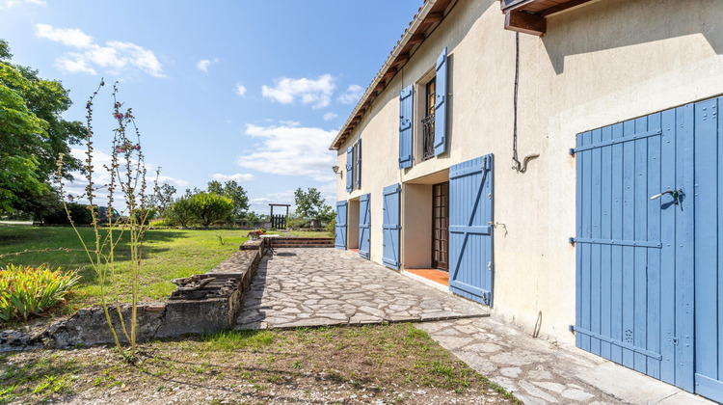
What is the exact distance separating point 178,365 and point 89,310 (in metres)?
1.22

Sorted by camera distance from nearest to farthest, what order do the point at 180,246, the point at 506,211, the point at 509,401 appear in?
the point at 509,401 → the point at 506,211 → the point at 180,246

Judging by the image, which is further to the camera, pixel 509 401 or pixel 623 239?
pixel 623 239

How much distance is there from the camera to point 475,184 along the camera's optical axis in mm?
4520

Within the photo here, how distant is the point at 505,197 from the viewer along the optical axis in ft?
13.0

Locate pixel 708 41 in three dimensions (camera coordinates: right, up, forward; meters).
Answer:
(2.29, 1.06, 2.18)

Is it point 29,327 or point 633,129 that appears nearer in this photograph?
point 633,129

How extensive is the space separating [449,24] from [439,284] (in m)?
4.32

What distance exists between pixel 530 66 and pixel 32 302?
19.5 ft

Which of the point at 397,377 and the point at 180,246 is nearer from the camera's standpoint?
the point at 397,377

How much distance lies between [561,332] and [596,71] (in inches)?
95.2

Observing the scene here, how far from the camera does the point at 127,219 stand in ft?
9.80

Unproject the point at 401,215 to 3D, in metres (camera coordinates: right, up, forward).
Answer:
(0.86, -0.28, 7.08)

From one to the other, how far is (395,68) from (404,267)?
180 inches

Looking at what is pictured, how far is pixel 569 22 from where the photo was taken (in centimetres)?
321

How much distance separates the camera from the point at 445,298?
4902 mm

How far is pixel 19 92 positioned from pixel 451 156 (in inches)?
636

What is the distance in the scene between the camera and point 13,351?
113 inches

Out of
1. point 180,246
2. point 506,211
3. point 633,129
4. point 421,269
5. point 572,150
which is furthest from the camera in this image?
point 180,246

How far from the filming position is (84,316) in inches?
119

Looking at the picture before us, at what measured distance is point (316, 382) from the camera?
2371mm

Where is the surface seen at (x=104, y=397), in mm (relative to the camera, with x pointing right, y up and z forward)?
(-1668, -1267, 2137)

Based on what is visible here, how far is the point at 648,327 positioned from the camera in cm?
246
